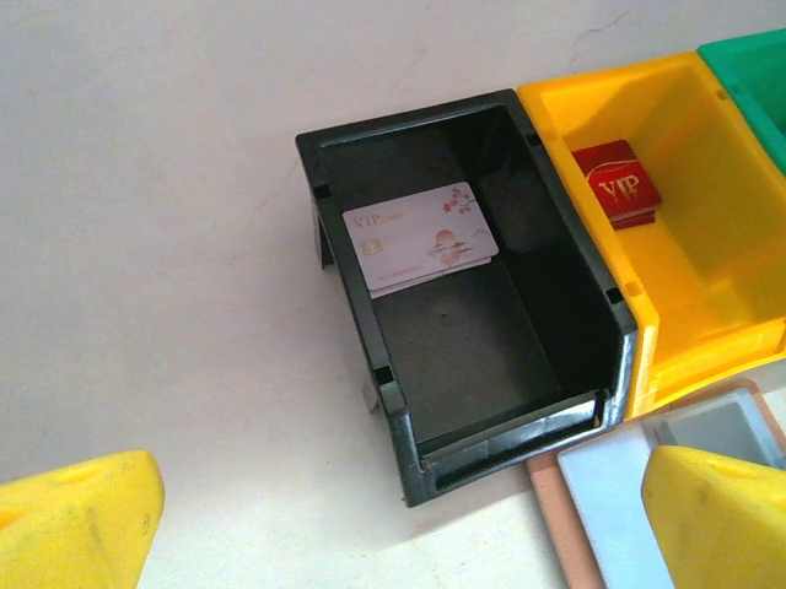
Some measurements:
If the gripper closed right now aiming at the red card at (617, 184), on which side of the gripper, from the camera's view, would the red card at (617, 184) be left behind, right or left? right
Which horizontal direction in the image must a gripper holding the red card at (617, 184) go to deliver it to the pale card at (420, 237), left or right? left
